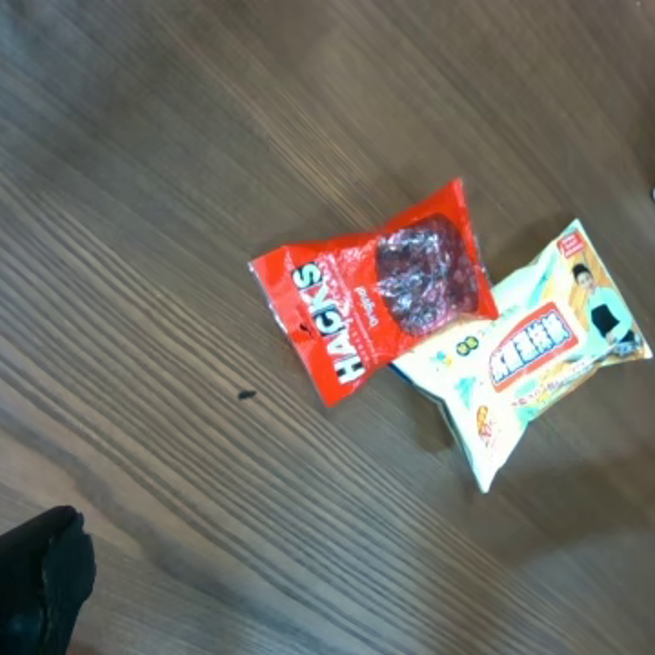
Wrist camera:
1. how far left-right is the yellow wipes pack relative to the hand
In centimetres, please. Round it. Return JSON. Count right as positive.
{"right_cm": 9}
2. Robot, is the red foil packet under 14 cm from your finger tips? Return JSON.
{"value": false}
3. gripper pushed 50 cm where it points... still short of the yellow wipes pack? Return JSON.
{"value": false}
